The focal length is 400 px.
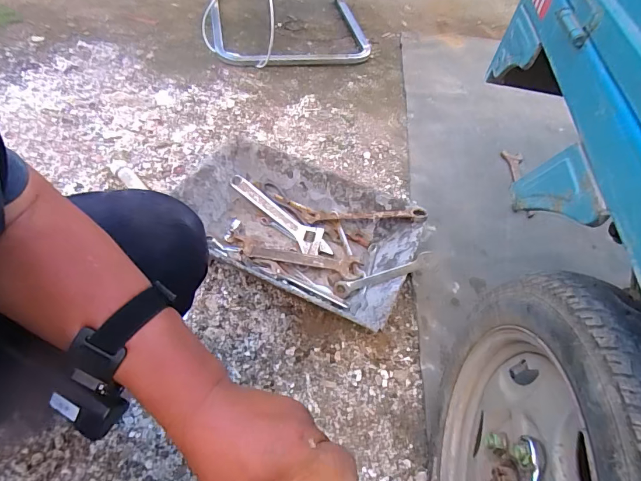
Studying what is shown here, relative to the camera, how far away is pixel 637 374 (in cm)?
26.9

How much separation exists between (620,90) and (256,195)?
675 mm

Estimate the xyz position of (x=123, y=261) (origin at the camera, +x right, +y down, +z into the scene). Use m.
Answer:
(-0.155, 0.017, 0.310)

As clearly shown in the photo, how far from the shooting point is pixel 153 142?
1043 millimetres

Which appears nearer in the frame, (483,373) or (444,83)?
(483,373)

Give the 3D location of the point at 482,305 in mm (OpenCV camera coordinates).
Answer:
(209, 84, 513)

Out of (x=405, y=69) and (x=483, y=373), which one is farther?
(x=405, y=69)

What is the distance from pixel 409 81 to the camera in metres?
1.292

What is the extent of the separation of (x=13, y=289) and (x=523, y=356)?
0.487 m

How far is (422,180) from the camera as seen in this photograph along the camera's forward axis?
102.7 centimetres

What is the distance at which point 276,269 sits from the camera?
78.0 centimetres

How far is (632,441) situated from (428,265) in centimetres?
44.7

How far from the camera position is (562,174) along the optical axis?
373 millimetres

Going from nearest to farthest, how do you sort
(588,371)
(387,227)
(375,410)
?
(588,371)
(375,410)
(387,227)

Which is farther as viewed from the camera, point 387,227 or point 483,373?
point 387,227

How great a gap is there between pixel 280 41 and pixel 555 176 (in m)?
1.313

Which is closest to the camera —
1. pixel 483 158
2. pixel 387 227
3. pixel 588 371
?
pixel 588 371

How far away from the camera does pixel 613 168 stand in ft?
1.021

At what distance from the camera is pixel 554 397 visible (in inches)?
14.89

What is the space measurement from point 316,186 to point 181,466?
0.580 metres

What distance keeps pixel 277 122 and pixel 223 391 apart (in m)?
0.949

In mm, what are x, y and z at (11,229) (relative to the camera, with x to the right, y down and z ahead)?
(-209, -7, 265)

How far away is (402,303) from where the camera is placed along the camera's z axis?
0.805 m
